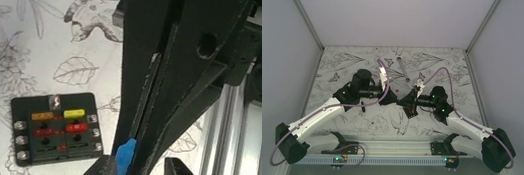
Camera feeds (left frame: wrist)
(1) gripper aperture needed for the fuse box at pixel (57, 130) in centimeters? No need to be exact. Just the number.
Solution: 8
